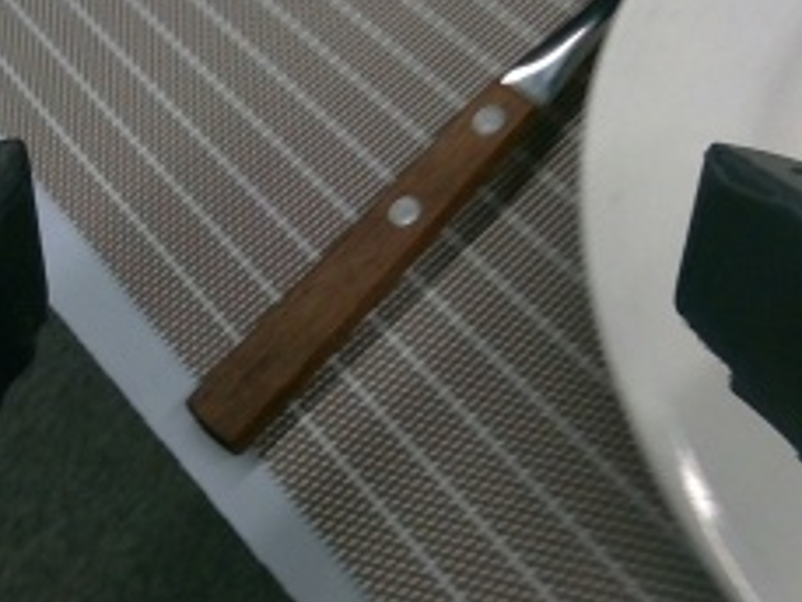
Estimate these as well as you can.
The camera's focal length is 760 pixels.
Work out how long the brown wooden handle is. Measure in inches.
4.2 inches
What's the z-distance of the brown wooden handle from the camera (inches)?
6.4 inches
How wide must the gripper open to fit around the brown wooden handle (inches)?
0.6 inches
